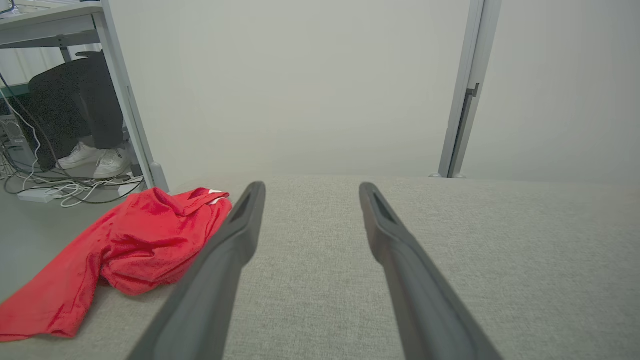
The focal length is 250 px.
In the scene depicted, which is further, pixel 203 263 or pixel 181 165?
pixel 181 165

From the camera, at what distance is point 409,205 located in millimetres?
361

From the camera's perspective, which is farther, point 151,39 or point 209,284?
point 151,39

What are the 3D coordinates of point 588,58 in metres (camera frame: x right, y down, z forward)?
(0.659, -0.281, 0.561)

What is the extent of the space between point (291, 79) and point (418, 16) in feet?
1.15

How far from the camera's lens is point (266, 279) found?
0.815ft

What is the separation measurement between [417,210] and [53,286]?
16.81 inches

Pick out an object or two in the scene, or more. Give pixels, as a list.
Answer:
- floor (30, 224)

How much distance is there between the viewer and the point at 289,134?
2.487 feet

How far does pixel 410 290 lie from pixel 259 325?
19.1 cm

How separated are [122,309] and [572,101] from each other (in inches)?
38.64

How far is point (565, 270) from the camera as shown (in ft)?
0.78

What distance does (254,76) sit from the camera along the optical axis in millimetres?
697

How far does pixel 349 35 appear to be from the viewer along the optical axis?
61.8 centimetres

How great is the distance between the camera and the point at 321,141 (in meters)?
0.75

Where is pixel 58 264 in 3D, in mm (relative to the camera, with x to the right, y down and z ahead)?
(-294, 103, 260)

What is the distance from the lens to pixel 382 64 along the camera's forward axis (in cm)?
63.6

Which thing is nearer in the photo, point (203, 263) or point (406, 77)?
point (203, 263)
